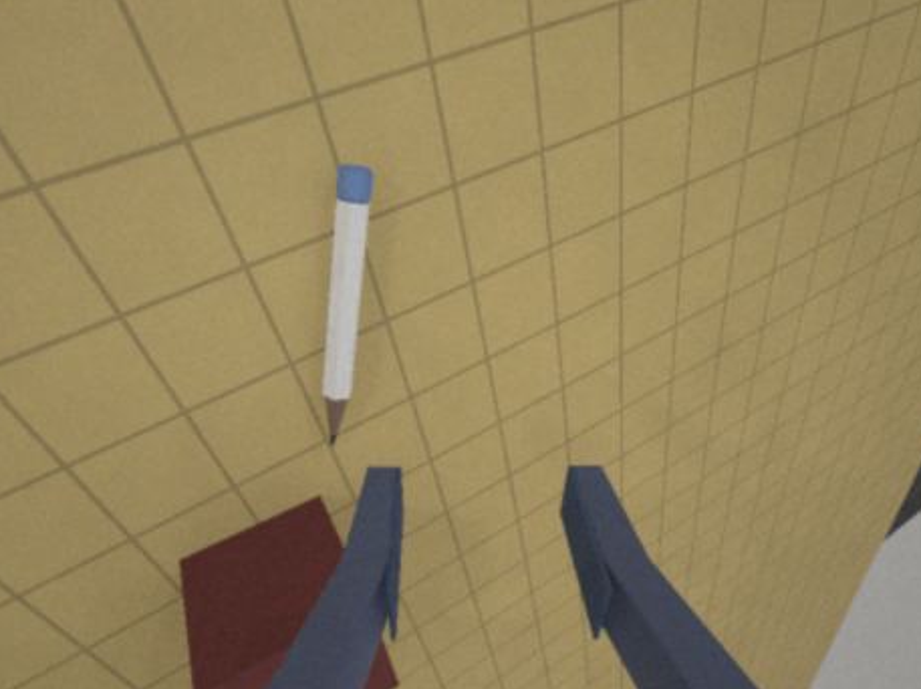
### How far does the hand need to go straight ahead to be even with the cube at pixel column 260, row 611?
about 8 mm

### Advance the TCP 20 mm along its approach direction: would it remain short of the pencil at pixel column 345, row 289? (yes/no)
yes

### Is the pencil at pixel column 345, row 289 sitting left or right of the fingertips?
left

